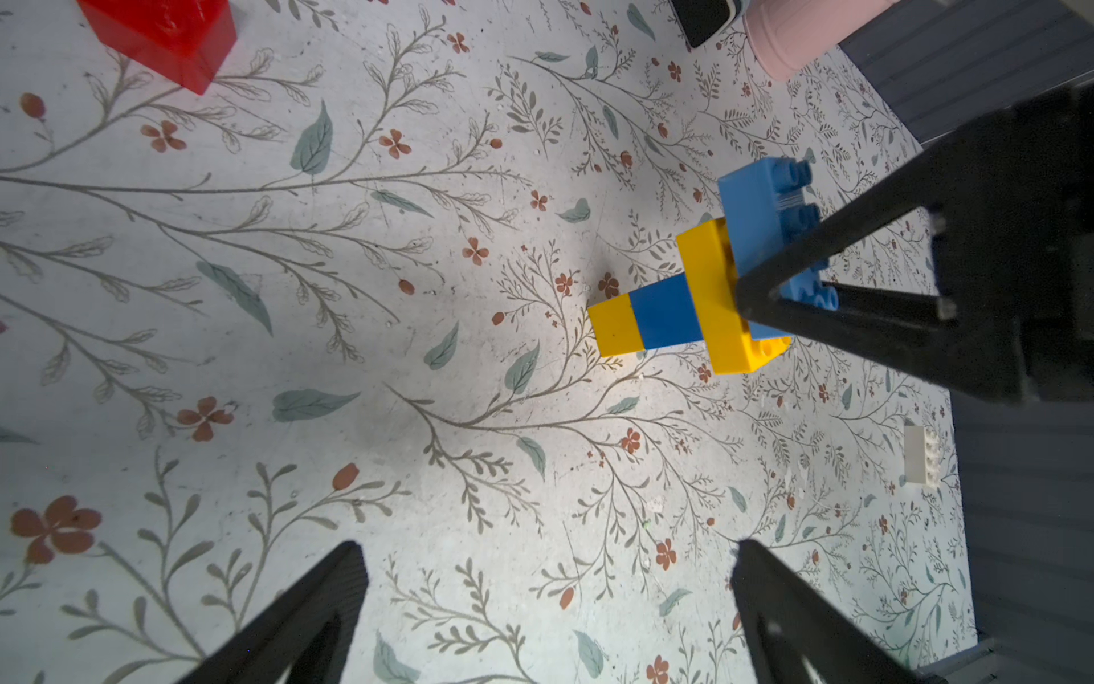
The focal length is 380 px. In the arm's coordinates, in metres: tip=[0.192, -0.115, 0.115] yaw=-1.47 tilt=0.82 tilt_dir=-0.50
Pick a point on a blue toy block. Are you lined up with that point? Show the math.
Blue toy block: at (662, 305)
Spot straight below the gripper: (432, 491)
Gap right in the picture ~ 0.088 m
Gap up in the picture ~ 0.082 m
Picture right, in the arm's axes = (cos(yaw), sin(yaw)) = (cos(-1.47), sin(-1.47)) = (0.101, -0.995)
Picture up, in the arm's axes = (-sin(yaw), cos(yaw)) = (0.995, 0.101)
Move = gap right * picture right + gap up * picture up = 0.088 * (0.101, -0.995) + 0.082 * (0.995, 0.101) = (0.090, -0.079) m
Goal = tip + move = (0.192, -0.115) + (0.090, -0.079) = (0.282, -0.194) m
Distance to move = sqrt(0.090**2 + (-0.079)**2) = 0.120 m
Lined up (within 0.02 m)? 0.120 >= 0.02, so no
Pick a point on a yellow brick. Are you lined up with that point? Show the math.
Yellow brick: at (738, 354)
Spot straight below the gripper: (432, 491)
Gap right in the picture ~ 0.095 m
Gap up in the picture ~ 0.056 m
Picture right, in the arm's axes = (cos(yaw), sin(yaw)) = (cos(-1.47), sin(-1.47)) = (0.101, -0.995)
Picture up, in the arm's axes = (-sin(yaw), cos(yaw)) = (0.995, 0.101)
Move = gap right * picture right + gap up * picture up = 0.095 * (0.101, -0.995) + 0.056 * (0.995, 0.101) = (0.065, -0.089) m
Goal = tip + move = (0.192, -0.115) + (0.065, -0.089) = (0.257, -0.204) m
Distance to move = sqrt(0.065**2 + (-0.089)**2) = 0.110 m
Lined up (within 0.02 m)? 0.110 >= 0.02, so no
